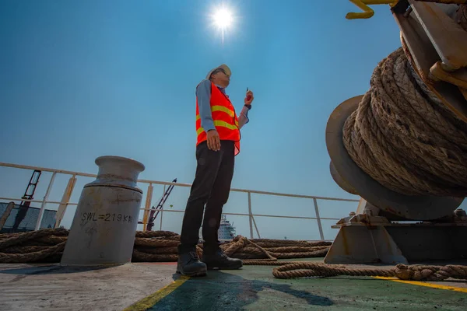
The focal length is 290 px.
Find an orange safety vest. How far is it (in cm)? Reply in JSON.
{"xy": [220, 119], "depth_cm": 228.7}
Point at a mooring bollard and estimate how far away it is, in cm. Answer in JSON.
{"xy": [106, 215], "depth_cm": 218.1}
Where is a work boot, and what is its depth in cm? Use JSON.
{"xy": [219, 260], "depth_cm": 215.5}
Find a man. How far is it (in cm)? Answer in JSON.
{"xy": [211, 173], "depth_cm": 207.9}
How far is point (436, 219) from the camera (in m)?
2.58
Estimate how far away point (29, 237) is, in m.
2.46
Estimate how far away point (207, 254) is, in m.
2.19
